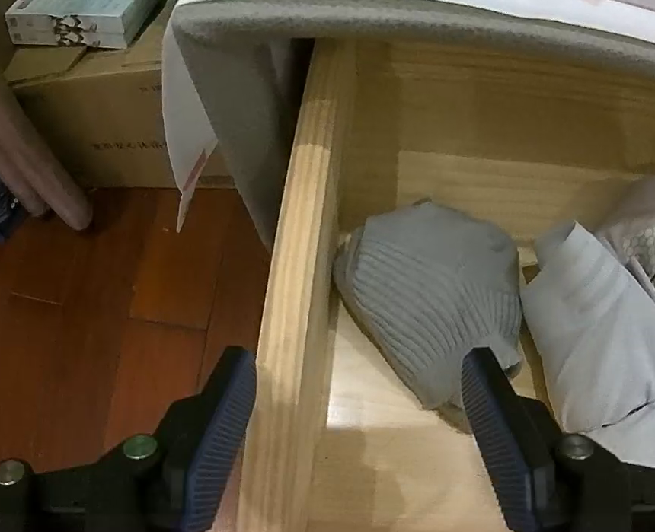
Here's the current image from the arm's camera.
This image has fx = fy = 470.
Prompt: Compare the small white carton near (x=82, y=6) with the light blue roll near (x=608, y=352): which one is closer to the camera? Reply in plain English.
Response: Pretty sure it's the light blue roll.

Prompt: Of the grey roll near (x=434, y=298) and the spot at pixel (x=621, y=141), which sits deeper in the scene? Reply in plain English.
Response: The spot at pixel (x=621, y=141).

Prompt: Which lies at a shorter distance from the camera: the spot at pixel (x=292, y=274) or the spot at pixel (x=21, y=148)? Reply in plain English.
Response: Going with the spot at pixel (x=292, y=274).

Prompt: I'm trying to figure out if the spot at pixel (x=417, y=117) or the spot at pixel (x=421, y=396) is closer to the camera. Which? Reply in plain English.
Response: The closer one is the spot at pixel (x=421, y=396).

